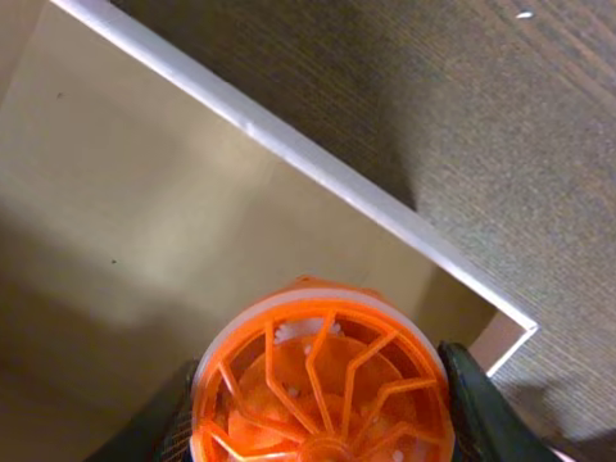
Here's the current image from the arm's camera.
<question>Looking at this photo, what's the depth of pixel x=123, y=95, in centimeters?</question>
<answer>Roughly 18 cm.</answer>
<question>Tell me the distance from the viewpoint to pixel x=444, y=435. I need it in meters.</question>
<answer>Roughly 0.08 m.</answer>
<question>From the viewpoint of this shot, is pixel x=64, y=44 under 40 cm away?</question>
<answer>Yes.</answer>
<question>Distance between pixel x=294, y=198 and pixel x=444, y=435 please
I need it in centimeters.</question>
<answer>Roughly 13 cm.</answer>
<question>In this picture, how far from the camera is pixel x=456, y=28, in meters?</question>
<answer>Roughly 0.17 m.</answer>
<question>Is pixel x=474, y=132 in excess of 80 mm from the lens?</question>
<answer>Yes.</answer>
